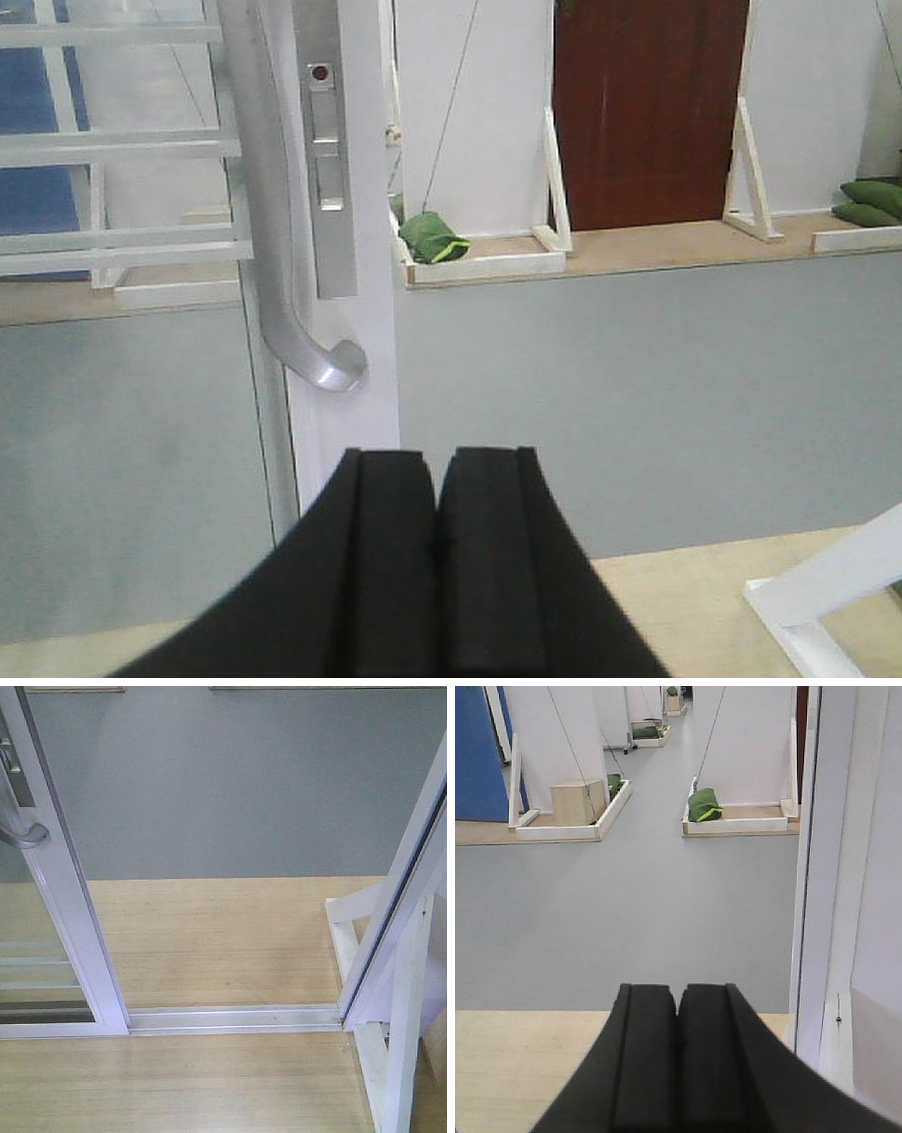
front-most of the point at [258, 362], the point at [619, 410] = point at [258, 362]
distance from camera to the point at [856, 448] (metres) = 1.8
distance from camera to the point at [566, 325] (metres) = 2.5
farther object (the point at [689, 443] | the point at [591, 375]) = point at [591, 375]
camera-to-point at [796, 347] distance (metres) = 2.3
real distance the point at [258, 362] to the point at [689, 443] (metres) = 1.5
